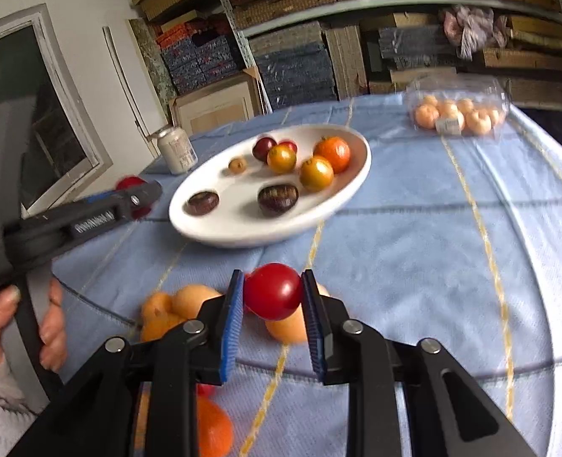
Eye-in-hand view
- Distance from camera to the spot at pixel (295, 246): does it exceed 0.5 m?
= no
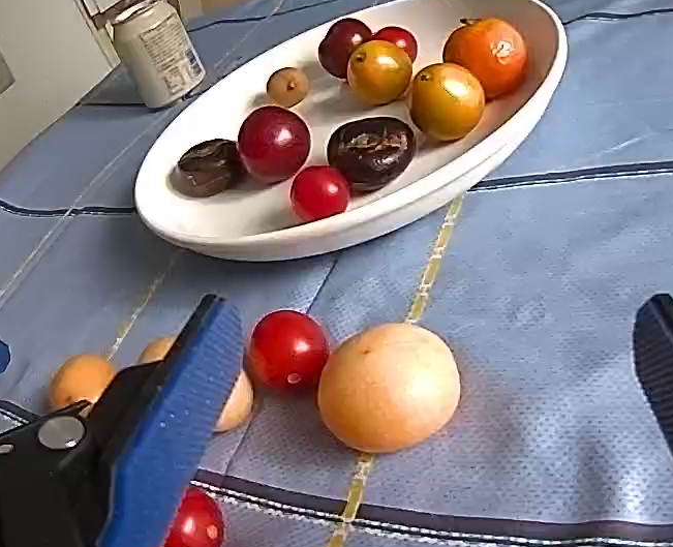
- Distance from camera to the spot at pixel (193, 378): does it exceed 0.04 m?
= yes
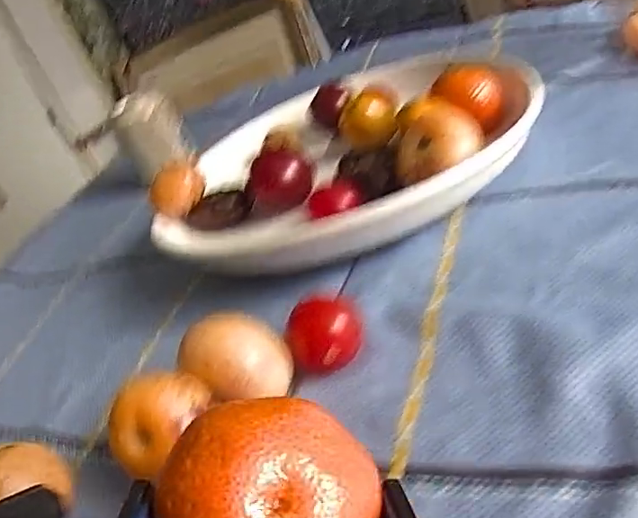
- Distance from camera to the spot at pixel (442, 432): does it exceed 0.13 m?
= yes
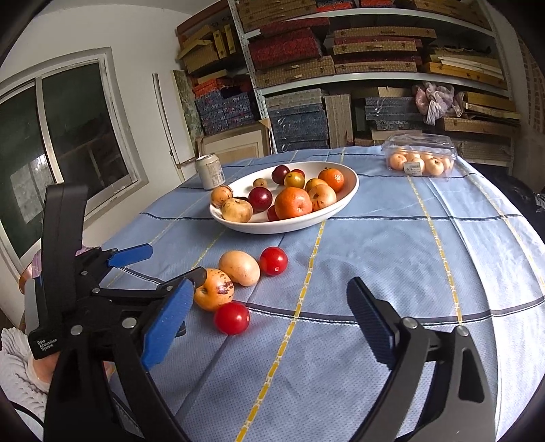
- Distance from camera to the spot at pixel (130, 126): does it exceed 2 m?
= no
